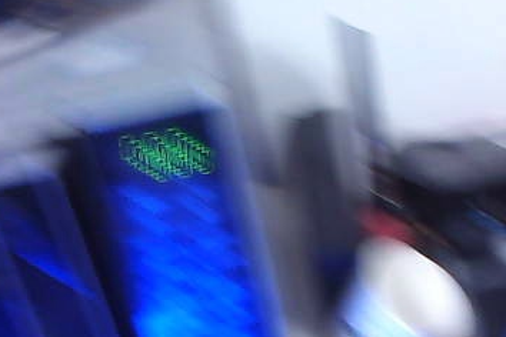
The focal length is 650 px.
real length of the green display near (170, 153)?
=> That's around 1.8 inches.
